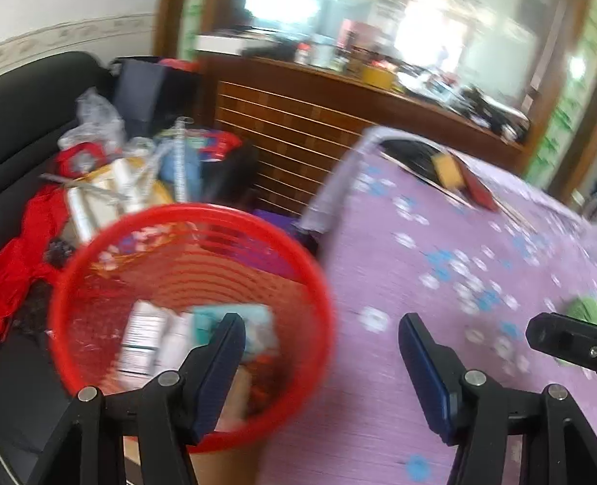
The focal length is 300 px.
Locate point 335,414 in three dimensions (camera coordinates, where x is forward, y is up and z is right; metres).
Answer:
(0.180, -0.118, 0.023)

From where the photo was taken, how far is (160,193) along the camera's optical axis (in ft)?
2.22

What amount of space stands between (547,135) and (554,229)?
0.57 m

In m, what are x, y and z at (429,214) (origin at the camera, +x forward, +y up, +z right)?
(0.414, 0.042, 0.195)

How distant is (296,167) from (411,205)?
2.181 ft

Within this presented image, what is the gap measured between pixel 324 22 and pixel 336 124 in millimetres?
433

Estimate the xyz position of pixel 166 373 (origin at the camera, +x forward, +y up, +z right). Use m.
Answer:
(0.072, -0.036, -0.038)

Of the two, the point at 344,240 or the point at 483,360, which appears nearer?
the point at 483,360

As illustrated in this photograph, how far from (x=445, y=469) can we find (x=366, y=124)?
0.88 meters

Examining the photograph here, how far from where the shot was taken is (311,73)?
815mm

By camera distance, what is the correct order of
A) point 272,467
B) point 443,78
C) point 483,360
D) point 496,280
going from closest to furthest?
point 272,467
point 483,360
point 496,280
point 443,78

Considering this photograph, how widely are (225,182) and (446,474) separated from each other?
2.819ft

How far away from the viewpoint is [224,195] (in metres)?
0.88

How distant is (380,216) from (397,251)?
6.5 centimetres

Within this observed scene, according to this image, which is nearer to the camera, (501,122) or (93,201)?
(93,201)

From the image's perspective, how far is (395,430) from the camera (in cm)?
17.4

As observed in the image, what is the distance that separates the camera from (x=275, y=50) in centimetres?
84.5

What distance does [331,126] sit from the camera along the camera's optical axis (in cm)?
89.0

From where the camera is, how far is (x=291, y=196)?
1.10 metres

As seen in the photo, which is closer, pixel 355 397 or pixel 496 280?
pixel 355 397

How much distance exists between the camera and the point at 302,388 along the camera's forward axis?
16.1cm

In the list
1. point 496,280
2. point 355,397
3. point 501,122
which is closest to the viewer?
point 355,397

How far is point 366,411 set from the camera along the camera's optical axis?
0.18m
